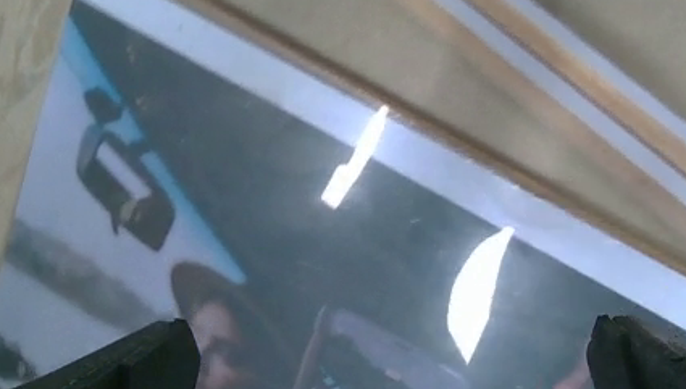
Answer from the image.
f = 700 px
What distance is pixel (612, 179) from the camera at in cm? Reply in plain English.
Around 22.7cm.

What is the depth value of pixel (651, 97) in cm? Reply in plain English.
It's 21.7cm away.

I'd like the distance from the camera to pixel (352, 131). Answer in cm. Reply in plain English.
The camera is 26.1cm from pixel (352, 131).

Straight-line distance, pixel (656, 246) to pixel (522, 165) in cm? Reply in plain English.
The distance is about 5.3cm.

